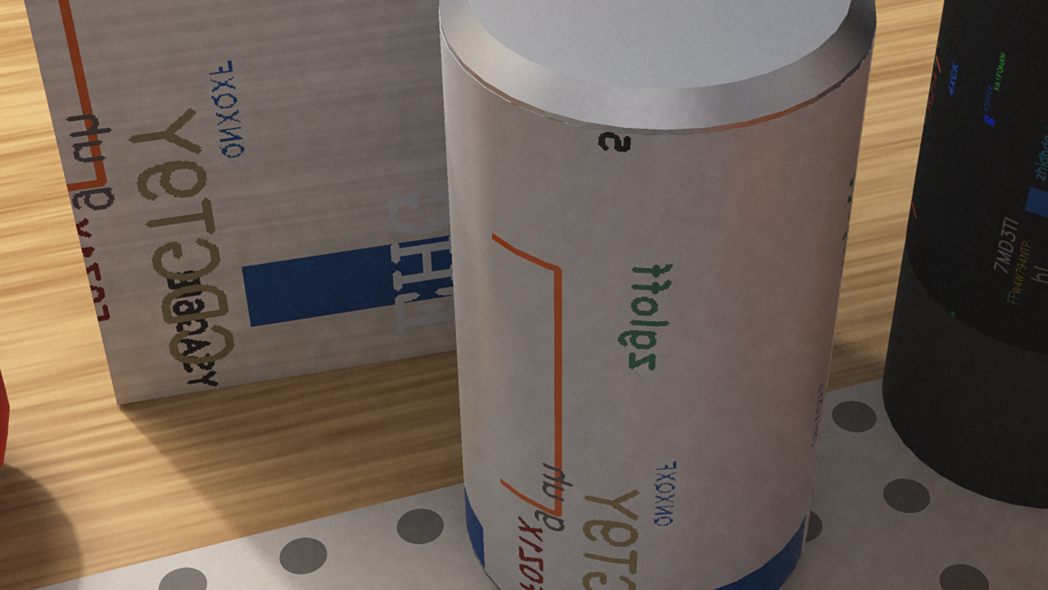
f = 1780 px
Prompt: What's the 3D distance the surface at (x=1010, y=192) to the surface at (x=566, y=271)?
(A) 9 centimeters (B) 15 centimeters (C) 25 centimeters (D) 5 centimeters
Response: A

Prompt: I need to know which is nearer the camera, the surface at (x=894, y=487) or the surface at (x=1010, y=192).
(A) the surface at (x=1010, y=192) (B) the surface at (x=894, y=487)
Response: A

Prompt: Please report the distance between the lens and the surface at (x=566, y=271).
(A) 27 centimeters (B) 110 centimeters (C) 13 centimeters (D) 54 centimeters
Response: A

Prompt: Is the camera more than 65 centimeters away from the surface at (x=716, y=423)?
(A) No (B) Yes
Response: A

Prompt: In this image, which is closer: the surface at (x=847, y=282) or the surface at (x=277, y=168)?
(A) the surface at (x=847, y=282) (B) the surface at (x=277, y=168)
Response: B

Prompt: If you stretched a string from the surface at (x=467, y=47) straight to the surface at (x=894, y=487), how long would it be?
(A) 29 centimeters (B) 15 centimeters
Response: B

Prompt: Depth to the surface at (x=467, y=47), please.
(A) 16 centimeters (B) 26 centimeters
Response: B

